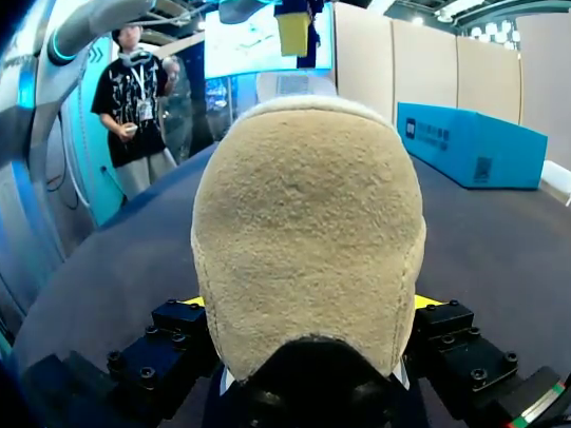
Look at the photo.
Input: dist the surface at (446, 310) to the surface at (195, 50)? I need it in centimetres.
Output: about 259.6 centimetres
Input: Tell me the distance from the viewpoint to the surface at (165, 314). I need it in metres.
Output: about 0.071 metres
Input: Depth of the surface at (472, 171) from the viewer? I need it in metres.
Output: about 0.283 metres
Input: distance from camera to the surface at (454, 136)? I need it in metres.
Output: about 0.312 metres
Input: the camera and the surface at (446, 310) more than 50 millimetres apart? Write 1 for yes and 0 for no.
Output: 1
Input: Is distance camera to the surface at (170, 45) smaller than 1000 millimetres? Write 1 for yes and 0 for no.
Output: 0
